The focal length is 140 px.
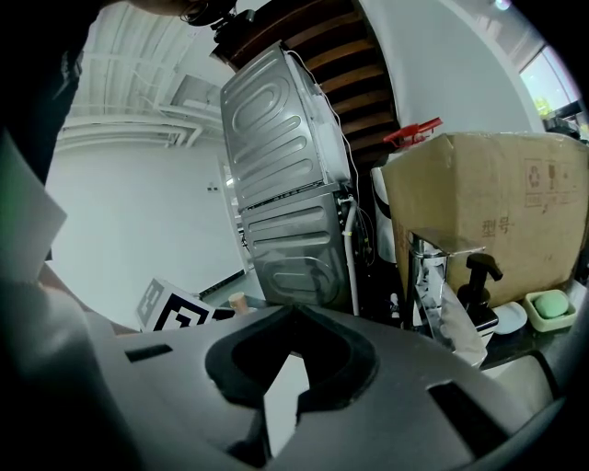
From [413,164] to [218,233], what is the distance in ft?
7.432

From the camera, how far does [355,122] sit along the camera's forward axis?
1.326 metres

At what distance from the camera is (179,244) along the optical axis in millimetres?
1474

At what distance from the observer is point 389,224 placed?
3.016 ft

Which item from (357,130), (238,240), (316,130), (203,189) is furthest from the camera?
(238,240)

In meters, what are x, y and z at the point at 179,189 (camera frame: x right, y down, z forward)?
(-1.584, -0.625, 1.515)

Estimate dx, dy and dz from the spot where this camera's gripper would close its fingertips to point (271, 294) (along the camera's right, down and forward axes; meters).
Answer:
(-0.138, 0.285, 0.646)

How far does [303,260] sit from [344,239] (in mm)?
197

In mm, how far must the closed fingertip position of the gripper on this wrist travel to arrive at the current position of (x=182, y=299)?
125

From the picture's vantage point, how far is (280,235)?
1.984 ft

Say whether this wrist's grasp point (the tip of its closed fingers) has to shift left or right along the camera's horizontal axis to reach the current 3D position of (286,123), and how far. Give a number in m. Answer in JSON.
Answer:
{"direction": "left", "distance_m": 0.031}

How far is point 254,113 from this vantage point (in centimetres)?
50.2

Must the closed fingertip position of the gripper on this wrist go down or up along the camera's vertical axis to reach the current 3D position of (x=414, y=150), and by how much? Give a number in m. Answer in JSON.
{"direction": "up", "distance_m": 0.202}

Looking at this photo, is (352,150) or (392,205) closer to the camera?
(392,205)

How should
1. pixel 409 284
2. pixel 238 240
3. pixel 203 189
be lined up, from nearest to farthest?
1. pixel 409 284
2. pixel 203 189
3. pixel 238 240

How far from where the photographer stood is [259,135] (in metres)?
0.523

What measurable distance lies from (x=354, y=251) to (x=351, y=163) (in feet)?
1.731

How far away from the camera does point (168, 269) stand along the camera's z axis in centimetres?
132.7

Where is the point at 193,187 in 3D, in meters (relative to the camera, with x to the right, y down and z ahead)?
(-1.480, -0.702, 1.679)

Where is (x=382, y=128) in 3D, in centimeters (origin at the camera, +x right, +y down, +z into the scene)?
(107.0, -133.9, 130.7)

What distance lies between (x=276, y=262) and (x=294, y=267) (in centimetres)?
9.8

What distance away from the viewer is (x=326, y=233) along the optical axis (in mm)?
502

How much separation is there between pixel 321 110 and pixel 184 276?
2.143 meters

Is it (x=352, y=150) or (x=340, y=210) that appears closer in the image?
(x=340, y=210)

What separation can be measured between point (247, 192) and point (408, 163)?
0.632 metres

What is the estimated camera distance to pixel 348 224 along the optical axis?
19.00 inches

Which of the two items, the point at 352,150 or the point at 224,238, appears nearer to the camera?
the point at 352,150
